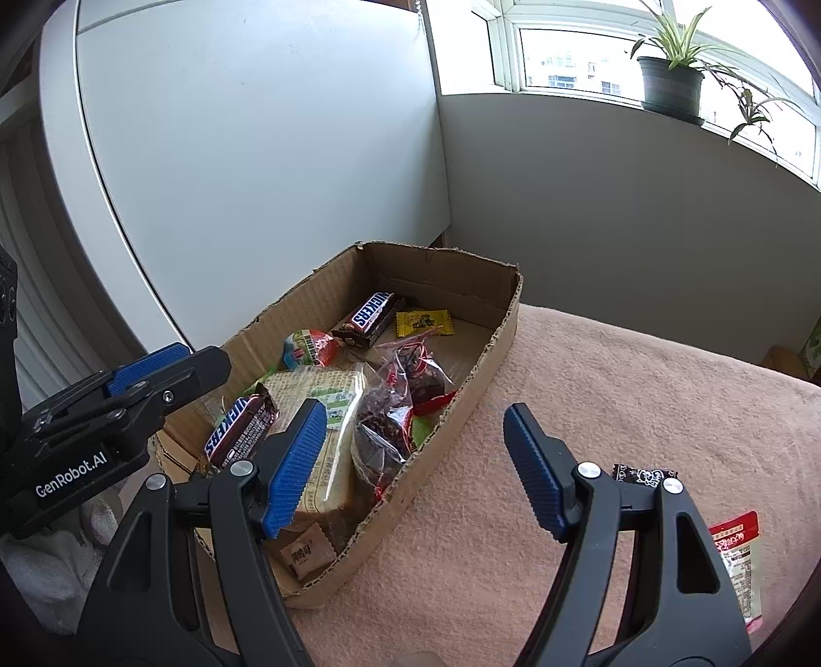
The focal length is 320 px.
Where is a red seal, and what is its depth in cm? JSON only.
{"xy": [385, 426], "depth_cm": 14.5}
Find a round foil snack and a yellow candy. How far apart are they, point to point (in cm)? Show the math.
Round foil snack: pixel (308, 349), depth ≈ 25.0 cm
Yellow candy: pixel (425, 324), depth ≈ 26.2 cm
Difference in the image plane ≈ 9.8 cm
Depth difference = 26.2 − 25.0 = 1.2 cm
Straight-line distance = √(difference in the image plane² + depth difference²) = √(9.8² + 1.2²) = 9.9 cm
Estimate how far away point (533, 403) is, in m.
0.205
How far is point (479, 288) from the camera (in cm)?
24.9
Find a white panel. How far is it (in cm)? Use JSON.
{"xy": [257, 154], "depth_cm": 27.0}
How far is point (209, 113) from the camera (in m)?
0.203
